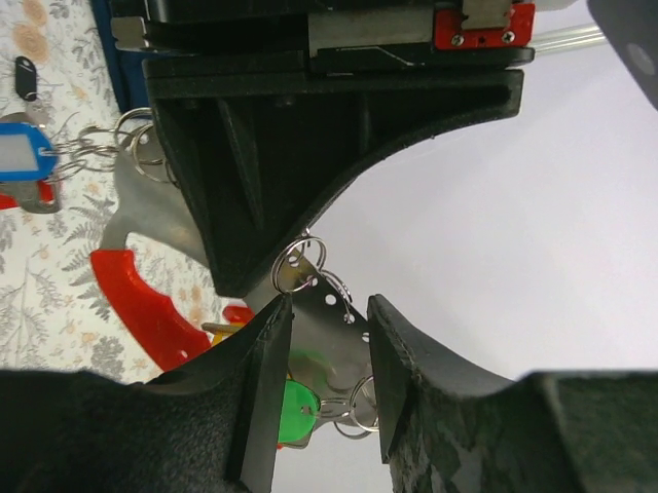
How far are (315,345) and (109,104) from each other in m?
0.532

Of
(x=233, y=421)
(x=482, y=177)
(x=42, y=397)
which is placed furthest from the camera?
(x=482, y=177)

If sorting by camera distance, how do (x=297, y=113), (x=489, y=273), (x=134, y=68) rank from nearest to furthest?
(x=297, y=113) < (x=134, y=68) < (x=489, y=273)

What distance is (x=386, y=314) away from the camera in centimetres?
11.9

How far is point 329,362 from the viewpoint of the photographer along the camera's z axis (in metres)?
0.156

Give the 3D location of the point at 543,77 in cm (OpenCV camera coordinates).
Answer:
(41.9, -34.5, 79.1)

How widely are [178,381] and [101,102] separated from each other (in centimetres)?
56.9

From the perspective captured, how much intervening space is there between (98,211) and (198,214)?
0.441 metres

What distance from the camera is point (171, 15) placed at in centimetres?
9.3

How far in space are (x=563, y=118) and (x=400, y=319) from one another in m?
0.812

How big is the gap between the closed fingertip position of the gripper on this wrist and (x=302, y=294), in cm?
1.1

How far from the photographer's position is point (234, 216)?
0.138 m

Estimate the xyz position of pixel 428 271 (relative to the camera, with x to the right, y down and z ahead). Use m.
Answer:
(0.175, 0.038, 0.738)

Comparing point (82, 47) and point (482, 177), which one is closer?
point (82, 47)

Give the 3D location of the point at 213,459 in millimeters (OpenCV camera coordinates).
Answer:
(-18, 31, 60)

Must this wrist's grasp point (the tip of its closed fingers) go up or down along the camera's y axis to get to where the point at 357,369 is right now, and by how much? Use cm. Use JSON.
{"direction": "down", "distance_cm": 2.7}

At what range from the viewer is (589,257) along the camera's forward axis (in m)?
0.672

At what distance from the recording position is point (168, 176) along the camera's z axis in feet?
0.479

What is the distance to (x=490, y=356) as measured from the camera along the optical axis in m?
0.667

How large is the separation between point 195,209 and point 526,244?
2.261 feet

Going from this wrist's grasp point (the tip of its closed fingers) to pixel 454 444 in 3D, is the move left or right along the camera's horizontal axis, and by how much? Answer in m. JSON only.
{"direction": "right", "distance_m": 0.017}

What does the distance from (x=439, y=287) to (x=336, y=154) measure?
0.643 m

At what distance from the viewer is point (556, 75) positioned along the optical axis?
30.92 inches

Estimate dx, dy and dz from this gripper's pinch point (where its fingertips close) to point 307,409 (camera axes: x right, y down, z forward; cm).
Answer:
(-0.9, 4.4, 0.8)

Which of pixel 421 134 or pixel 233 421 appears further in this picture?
pixel 421 134

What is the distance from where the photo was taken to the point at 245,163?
0.404ft

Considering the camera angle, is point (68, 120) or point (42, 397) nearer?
point (42, 397)
